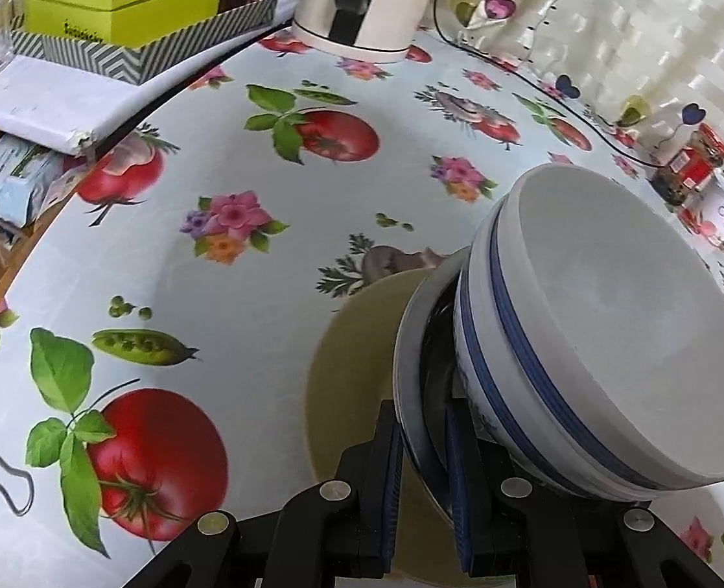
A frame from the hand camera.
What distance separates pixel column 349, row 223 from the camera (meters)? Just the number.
0.241
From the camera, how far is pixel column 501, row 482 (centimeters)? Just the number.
7.5
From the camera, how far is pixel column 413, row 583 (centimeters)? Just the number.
13.9
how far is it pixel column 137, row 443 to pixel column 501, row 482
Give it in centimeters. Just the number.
14.9
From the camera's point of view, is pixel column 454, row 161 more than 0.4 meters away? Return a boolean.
false
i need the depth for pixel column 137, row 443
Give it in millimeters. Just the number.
145
